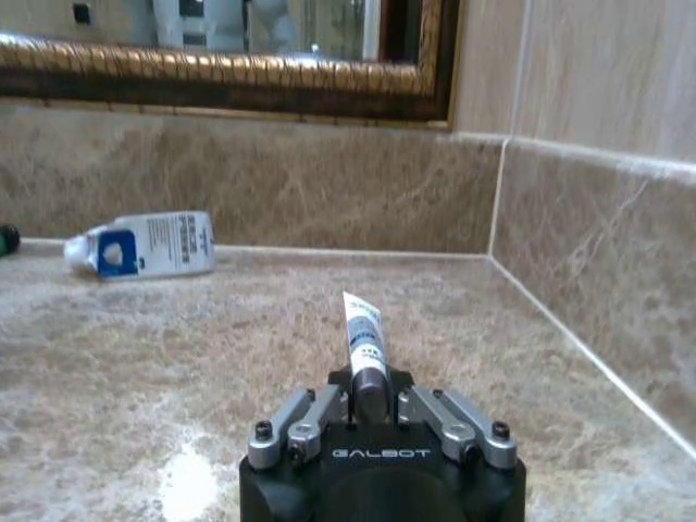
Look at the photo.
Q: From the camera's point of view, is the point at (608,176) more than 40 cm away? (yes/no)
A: no
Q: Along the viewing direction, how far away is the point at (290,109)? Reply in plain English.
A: 43.3 cm or so.
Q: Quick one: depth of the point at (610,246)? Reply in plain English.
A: Depth: 28.6 cm.
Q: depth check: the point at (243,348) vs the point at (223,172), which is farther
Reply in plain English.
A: My answer is the point at (223,172).
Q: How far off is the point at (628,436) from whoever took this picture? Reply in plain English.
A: About 22.7 cm from the camera.
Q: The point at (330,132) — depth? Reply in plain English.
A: It's about 44.2 cm away.
